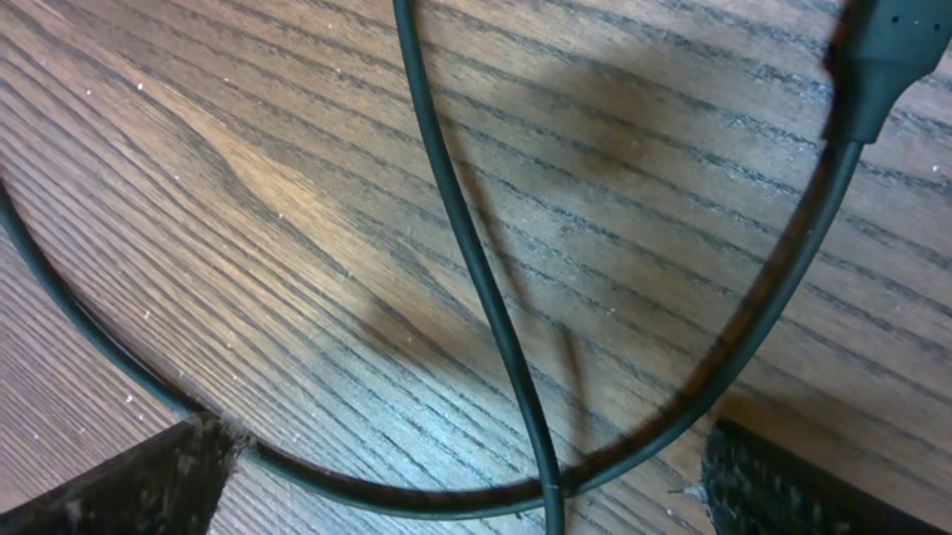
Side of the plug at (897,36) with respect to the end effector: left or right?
Right.
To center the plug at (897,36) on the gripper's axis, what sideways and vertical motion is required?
Right by 6.5 cm, up by 7.2 cm.
